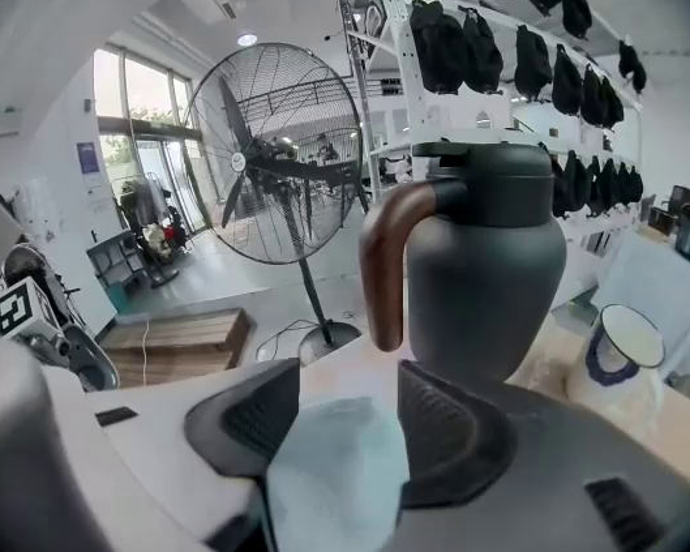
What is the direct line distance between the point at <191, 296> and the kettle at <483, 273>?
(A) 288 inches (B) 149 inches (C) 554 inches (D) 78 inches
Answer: D
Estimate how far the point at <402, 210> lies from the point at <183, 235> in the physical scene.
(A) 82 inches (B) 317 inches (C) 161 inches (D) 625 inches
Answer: C
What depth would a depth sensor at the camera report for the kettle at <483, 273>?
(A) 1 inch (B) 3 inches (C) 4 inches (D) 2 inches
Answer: C
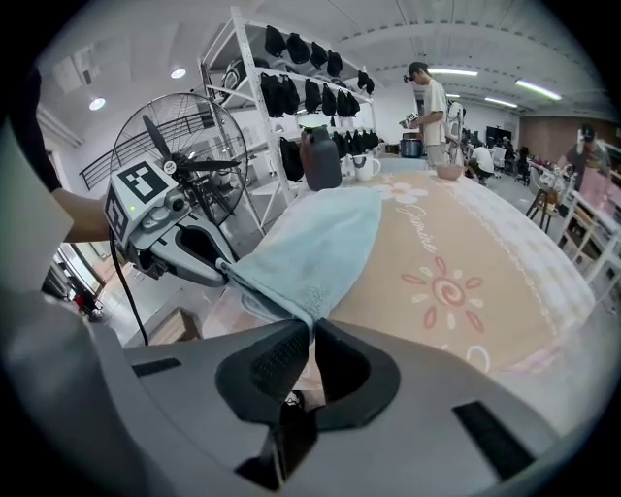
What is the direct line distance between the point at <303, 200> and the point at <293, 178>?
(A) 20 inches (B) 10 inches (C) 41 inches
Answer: A
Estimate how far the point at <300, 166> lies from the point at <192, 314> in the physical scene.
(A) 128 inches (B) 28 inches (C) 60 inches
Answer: C
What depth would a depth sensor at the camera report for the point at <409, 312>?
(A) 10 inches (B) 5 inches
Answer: B
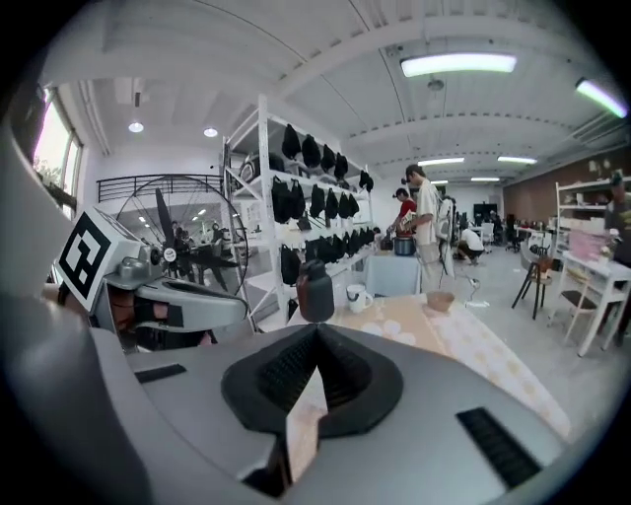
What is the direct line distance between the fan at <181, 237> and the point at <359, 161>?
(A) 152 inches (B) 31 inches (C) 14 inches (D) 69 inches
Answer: A
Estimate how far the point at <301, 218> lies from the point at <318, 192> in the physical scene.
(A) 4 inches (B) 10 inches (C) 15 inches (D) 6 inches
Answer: B
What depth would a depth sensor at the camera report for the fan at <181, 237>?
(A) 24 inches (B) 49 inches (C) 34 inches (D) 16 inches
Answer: A
